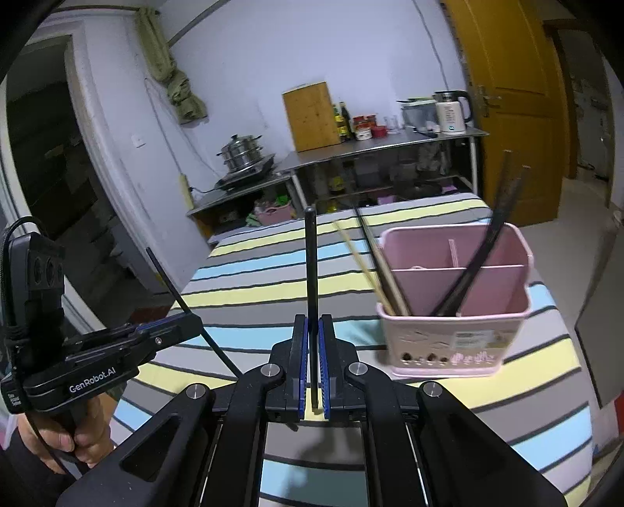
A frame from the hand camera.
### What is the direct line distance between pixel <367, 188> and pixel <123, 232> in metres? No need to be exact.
1.9 m

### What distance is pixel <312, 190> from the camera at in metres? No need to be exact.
1.5 m

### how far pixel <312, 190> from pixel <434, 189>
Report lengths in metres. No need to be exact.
0.8 m

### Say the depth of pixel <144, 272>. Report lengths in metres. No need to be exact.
1.8 m

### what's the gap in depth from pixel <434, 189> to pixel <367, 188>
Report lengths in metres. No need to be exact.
0.3 m

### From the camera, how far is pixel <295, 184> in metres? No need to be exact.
1.3 m

